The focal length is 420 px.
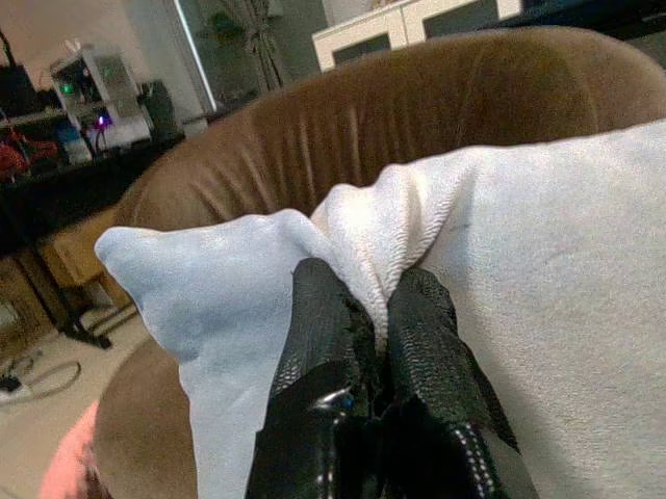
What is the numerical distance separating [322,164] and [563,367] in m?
0.705

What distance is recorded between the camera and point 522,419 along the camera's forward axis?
88mm

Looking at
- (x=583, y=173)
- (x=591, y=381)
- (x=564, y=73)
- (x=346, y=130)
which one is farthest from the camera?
(x=346, y=130)

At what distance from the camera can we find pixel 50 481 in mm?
541

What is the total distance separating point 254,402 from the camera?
0.115 meters

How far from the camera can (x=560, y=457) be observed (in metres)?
0.083

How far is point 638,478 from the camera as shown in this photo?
7.8 centimetres

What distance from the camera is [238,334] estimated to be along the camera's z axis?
11.7 cm

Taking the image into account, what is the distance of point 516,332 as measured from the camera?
0.095 metres

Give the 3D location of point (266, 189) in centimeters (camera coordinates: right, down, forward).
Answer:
(-12.6, -10.8, 80.7)

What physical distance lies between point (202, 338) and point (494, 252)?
0.084m

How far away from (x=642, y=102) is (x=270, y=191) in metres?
0.584

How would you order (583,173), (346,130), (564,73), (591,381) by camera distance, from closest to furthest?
(591,381), (583,173), (564,73), (346,130)

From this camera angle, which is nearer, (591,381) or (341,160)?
(591,381)

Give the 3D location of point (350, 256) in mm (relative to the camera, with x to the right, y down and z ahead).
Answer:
(4, 2, 88)

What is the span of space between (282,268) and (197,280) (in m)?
0.027

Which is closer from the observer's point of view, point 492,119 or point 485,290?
point 485,290

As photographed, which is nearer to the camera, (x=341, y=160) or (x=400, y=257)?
(x=400, y=257)

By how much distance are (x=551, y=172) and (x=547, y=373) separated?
5.5cm

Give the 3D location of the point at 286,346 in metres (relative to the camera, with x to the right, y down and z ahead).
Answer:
(-0.007, 0.016, 0.068)

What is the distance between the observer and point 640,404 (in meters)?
0.082

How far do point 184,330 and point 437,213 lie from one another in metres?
0.079

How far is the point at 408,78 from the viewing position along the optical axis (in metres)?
0.694
